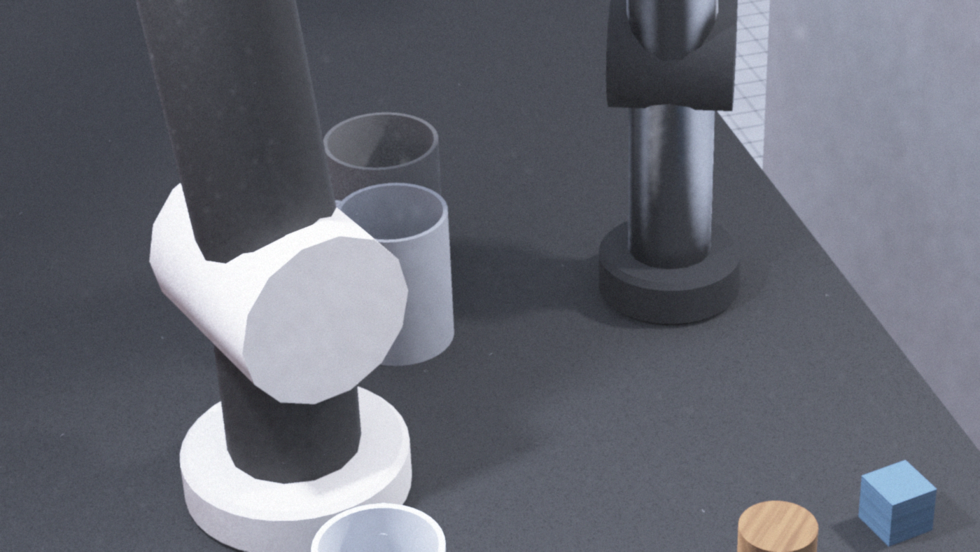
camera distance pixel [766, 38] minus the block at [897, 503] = 8ft
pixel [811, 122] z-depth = 8ft
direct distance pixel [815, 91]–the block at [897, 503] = 4ft
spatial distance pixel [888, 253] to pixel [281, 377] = 4ft
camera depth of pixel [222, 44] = 4ft
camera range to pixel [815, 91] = 8ft
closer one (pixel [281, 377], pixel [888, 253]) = pixel [281, 377]
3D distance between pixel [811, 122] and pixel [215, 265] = 4ft
